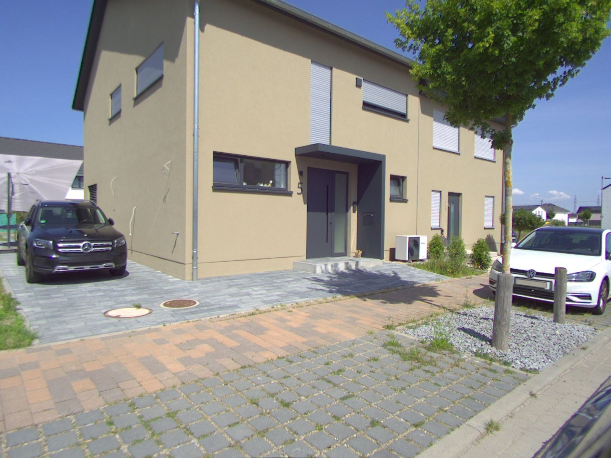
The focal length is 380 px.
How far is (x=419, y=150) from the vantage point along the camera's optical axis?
1336cm

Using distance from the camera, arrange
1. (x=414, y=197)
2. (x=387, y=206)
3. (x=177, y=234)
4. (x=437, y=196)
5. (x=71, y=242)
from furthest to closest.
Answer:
(x=437, y=196), (x=414, y=197), (x=387, y=206), (x=177, y=234), (x=71, y=242)

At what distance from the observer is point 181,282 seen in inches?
301

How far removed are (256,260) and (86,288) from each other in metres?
3.67

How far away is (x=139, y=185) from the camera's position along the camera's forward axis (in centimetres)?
1033

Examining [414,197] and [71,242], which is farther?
[414,197]

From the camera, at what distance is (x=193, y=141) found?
795 cm

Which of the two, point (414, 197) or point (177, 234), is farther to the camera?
point (414, 197)

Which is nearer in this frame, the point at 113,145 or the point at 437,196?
the point at 113,145

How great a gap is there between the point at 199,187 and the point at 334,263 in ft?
12.4

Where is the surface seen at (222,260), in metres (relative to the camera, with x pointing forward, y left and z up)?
(8.48, 1.88, -0.69)

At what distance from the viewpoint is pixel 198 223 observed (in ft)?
26.6

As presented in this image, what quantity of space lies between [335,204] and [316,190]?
2.56 ft

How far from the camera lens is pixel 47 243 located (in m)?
7.11

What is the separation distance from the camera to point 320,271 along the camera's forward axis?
9.19 meters

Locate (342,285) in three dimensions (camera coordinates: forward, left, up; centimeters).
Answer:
(805, -78, -114)

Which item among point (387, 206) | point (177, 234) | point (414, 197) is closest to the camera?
point (177, 234)

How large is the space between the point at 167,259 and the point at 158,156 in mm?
2464

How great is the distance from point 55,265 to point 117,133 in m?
6.45

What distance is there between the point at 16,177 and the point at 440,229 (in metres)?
15.0

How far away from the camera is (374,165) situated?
1090 centimetres

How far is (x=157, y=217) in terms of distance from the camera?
30.4ft

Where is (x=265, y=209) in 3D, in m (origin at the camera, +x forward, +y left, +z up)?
(9.21, 0.98, 0.46)
